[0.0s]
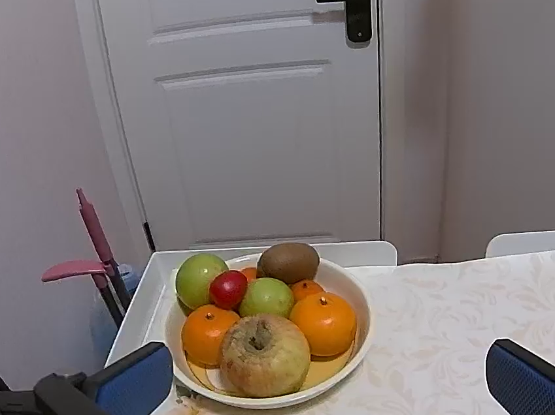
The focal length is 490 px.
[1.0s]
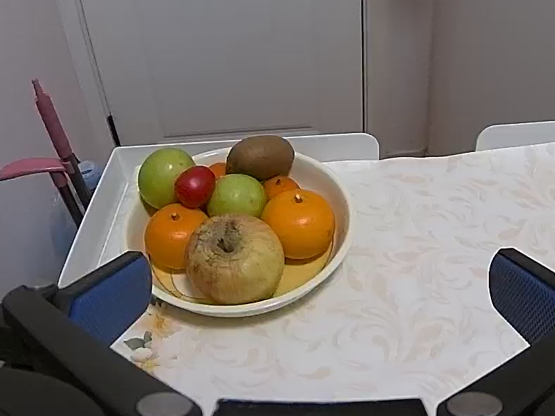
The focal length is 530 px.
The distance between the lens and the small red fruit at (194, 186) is 41 cm.
